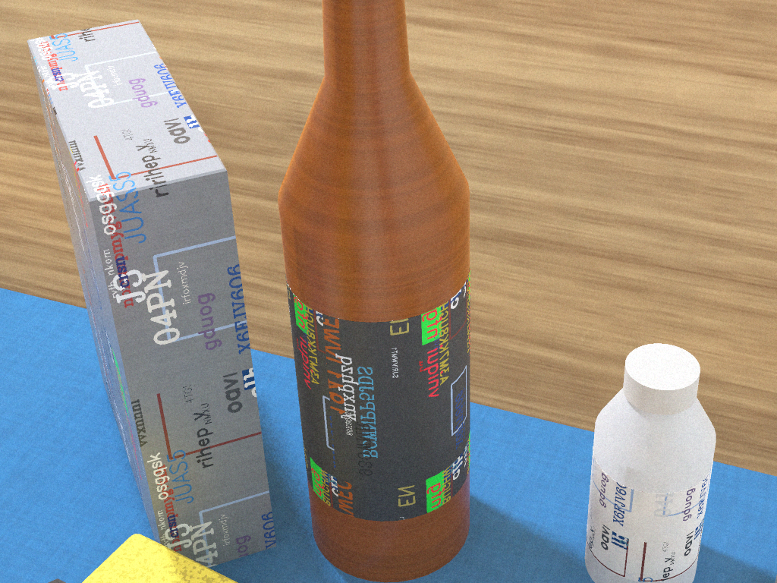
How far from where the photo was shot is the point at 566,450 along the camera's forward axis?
2.102 feet

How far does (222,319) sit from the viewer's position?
0.511m

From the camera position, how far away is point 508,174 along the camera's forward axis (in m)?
0.736

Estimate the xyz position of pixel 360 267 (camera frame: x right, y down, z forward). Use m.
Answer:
(-0.010, -0.009, 0.472)

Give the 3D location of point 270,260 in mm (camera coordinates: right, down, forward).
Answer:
(-80, -21, 851)

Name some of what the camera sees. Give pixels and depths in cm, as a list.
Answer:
- box [159, 286]: 49.1 cm

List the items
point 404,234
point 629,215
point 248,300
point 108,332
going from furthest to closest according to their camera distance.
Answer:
point 248,300 → point 629,215 → point 108,332 → point 404,234

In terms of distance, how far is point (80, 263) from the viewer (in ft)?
2.011

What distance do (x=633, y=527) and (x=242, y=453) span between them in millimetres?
173

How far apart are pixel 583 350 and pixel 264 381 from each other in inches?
8.39

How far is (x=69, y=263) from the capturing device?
3.065 feet

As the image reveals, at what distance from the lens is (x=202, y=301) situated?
0.502 metres

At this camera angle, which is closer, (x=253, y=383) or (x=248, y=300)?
(x=253, y=383)

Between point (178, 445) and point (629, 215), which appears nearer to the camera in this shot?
point (178, 445)

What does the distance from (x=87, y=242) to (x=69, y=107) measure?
0.056m

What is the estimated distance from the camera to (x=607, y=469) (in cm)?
52.6

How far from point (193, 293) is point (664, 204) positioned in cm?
31.6

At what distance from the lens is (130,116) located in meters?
0.511
